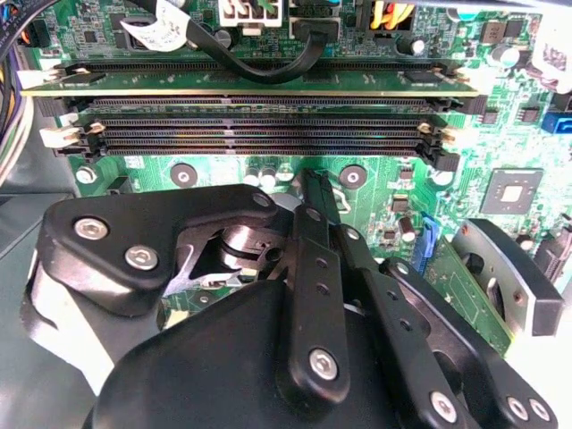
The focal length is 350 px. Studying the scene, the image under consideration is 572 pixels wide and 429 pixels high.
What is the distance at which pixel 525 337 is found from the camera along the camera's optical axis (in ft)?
0.352

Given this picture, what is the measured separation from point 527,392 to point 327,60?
118mm

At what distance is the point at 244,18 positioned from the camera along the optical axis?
0.105 meters

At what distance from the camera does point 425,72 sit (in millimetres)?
121

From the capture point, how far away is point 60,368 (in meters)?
0.165

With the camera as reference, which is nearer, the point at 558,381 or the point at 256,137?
the point at 256,137

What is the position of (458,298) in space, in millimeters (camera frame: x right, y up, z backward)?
(68, -34, -139)

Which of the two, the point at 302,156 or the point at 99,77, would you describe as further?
the point at 302,156

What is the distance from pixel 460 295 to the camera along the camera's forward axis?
137 mm

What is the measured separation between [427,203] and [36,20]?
17.2cm

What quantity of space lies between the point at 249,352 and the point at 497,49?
0.134 metres

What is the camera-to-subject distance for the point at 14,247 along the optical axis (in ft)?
0.451

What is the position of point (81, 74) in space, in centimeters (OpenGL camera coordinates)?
(-7.1, 4.8, -12.2)

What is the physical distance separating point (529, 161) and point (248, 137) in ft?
0.399

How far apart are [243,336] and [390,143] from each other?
103 millimetres

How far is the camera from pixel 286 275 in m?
0.093

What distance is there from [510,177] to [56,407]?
0.231 metres

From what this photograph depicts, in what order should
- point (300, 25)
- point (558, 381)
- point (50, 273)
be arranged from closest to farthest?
point (50, 273) → point (300, 25) → point (558, 381)

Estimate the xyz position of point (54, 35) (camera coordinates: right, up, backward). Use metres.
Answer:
(-0.085, 0.065, -0.129)

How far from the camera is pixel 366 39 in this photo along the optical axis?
5.03 inches

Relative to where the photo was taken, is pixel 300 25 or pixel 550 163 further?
pixel 550 163

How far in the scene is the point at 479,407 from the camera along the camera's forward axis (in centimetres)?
8.2

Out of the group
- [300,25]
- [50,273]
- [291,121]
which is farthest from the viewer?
[291,121]
